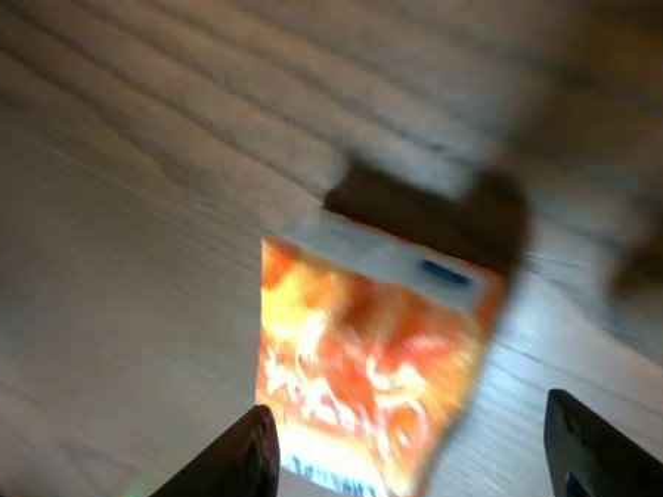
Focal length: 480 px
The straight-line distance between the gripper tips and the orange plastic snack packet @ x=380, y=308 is 0.026 m.
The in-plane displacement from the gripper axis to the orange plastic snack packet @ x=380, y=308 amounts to 0.004 m to the left and 0.020 m up.
